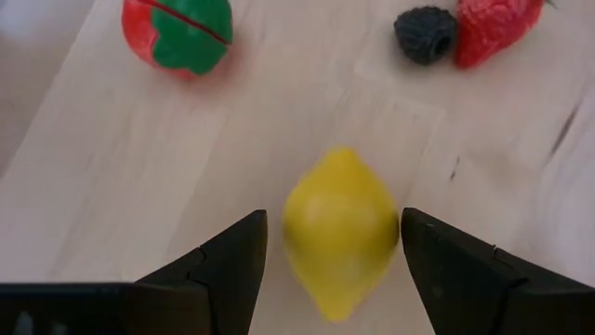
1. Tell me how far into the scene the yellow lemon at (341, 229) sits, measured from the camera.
10 cm.
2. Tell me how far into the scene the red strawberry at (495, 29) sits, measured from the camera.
12 cm.
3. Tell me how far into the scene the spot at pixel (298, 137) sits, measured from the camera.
14 cm.
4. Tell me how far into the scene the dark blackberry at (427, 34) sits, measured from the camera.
13 cm.
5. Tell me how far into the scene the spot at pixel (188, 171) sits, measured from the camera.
15 cm.
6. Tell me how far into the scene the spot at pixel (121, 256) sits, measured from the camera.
14 cm.
